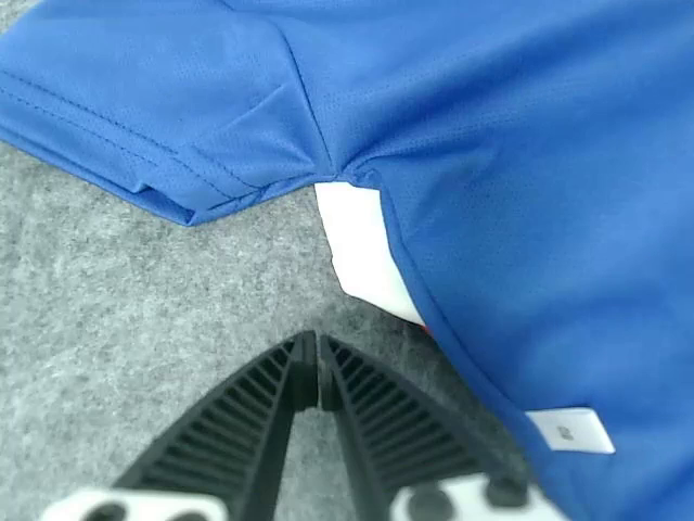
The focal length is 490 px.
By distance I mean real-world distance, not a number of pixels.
(1) How far is the spot at (472, 421) from the spot at (515, 359)?
Solution: ~2.7 centimeters
(2) Distance of the spot at (472, 421) from camera < 30 centimeters?
Solution: Yes
(3) what depth is the spot at (515, 359) at
Solution: ~13.3 centimeters
(4) What's the range from the camera to the spot at (556, 92)?
Solution: ~14.4 centimeters
(5) Q: distance between the spot at (556, 92) and the spot at (86, 189)?
Solution: ~15.1 centimeters
